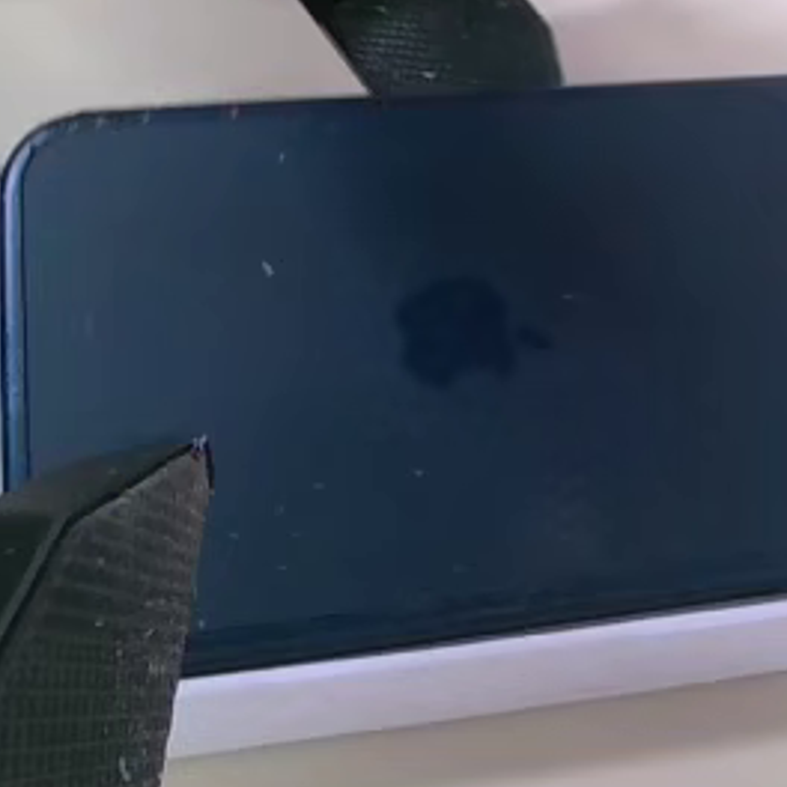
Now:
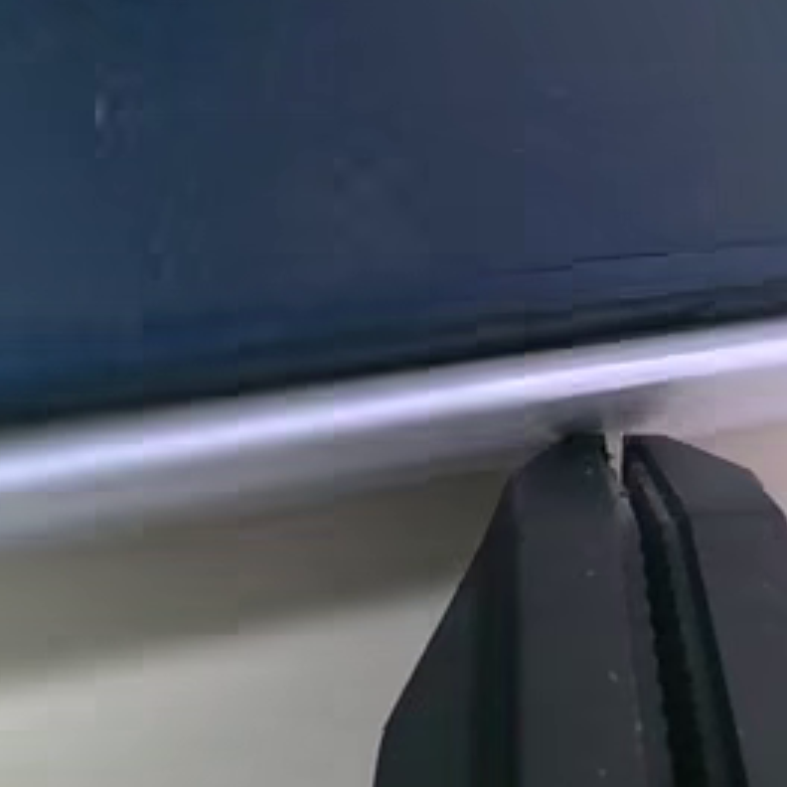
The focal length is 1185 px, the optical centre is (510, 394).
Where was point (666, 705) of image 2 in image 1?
on the gripper
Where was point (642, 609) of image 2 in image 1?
on the gripper
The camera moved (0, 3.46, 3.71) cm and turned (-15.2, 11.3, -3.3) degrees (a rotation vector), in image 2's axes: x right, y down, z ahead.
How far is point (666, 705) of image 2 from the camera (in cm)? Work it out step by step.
Same point in image 1: it moves with the camera, so can't triangulate
Estimated depth ~ 6.7 cm
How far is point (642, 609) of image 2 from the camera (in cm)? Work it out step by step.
Same point in image 1: it moves with the camera, so can't triangulate
Estimated depth ~ 7.2 cm
